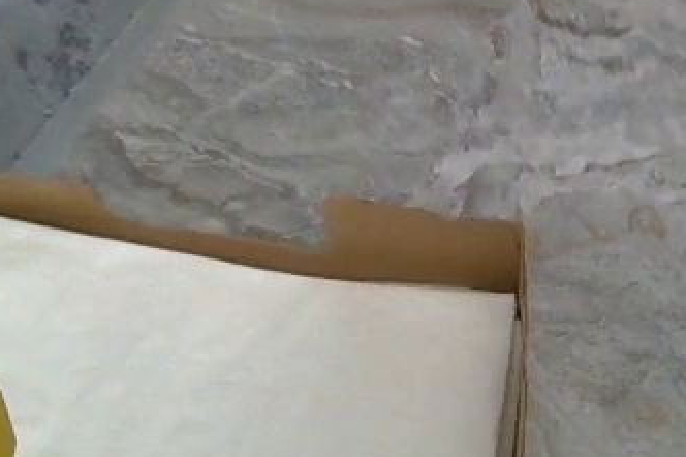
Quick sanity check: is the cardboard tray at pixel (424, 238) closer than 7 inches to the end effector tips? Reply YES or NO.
YES.

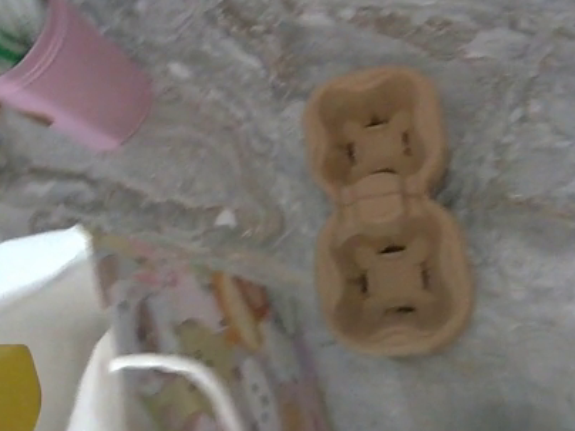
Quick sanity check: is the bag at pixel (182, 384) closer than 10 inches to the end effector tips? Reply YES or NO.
YES.

